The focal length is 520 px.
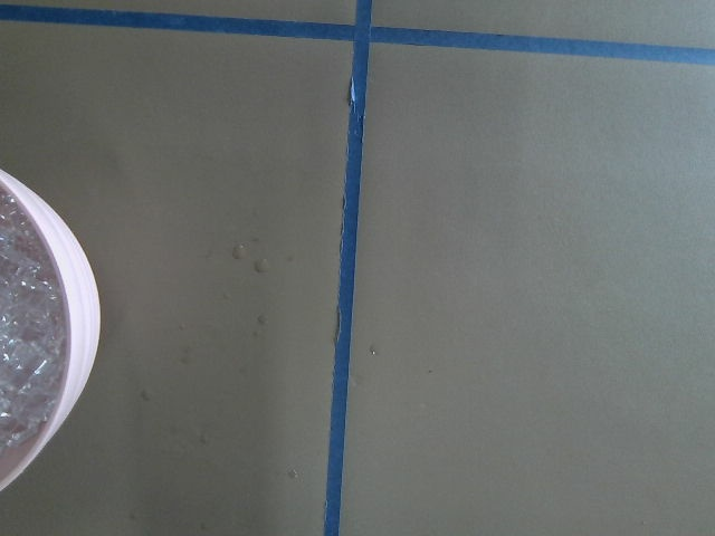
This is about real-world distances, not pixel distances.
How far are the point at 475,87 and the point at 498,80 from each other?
0.053 ft

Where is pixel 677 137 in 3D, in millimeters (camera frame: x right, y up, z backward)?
(212, 86, -343)

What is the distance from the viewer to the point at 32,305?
303 millimetres

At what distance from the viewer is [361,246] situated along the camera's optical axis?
0.345 m

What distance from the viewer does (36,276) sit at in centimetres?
30.6

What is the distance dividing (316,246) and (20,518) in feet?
0.907

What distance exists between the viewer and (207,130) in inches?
13.36

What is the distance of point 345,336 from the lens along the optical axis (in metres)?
0.348

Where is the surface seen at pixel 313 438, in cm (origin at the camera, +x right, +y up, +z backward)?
(-3.1, -11.7, -35.1)

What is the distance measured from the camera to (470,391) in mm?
351

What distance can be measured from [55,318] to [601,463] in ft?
1.195

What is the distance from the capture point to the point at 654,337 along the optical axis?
35.1 cm

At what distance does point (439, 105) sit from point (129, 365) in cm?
27.0

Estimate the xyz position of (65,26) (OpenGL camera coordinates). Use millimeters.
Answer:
(-191, 157, -335)

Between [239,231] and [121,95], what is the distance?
117 mm

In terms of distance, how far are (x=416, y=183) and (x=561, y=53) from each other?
128 mm

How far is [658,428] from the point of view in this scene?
0.354m

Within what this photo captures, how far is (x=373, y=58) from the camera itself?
1.109 ft
